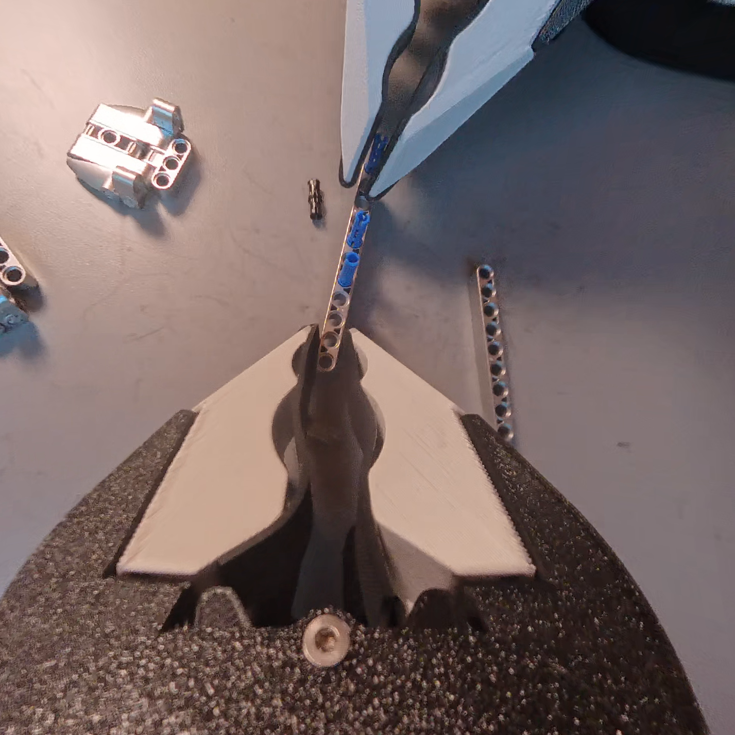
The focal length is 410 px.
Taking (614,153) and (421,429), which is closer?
(421,429)

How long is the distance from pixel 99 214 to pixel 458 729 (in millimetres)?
180

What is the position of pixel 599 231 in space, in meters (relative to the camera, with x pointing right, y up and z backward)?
(0.106, 0.062, -0.203)

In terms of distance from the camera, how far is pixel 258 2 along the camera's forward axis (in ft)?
0.620

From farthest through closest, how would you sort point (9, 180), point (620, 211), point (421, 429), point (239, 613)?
point (620, 211)
point (9, 180)
point (421, 429)
point (239, 613)

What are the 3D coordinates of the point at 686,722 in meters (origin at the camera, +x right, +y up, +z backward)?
(0.037, -0.042, -0.051)

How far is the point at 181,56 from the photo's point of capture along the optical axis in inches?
6.82

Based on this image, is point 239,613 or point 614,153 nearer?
point 239,613

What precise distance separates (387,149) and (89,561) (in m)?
0.147

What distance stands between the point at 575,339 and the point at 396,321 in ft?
0.260

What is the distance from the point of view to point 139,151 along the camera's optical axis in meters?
0.153

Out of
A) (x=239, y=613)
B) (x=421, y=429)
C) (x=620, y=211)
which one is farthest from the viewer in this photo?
(x=620, y=211)

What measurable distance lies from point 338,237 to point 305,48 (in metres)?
0.094

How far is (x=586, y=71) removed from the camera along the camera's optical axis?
0.226 metres

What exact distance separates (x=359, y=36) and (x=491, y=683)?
165 mm

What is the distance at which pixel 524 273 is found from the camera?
0.188 metres

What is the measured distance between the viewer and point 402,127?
144 mm

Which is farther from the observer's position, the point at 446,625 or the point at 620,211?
the point at 620,211

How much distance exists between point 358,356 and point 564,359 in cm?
10.6

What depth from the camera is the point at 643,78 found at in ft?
0.767

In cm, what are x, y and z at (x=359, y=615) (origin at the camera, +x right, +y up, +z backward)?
(-0.3, -8.5, -13.9)

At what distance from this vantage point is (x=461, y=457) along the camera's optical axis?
0.283 ft

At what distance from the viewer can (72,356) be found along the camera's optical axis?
13.5 cm
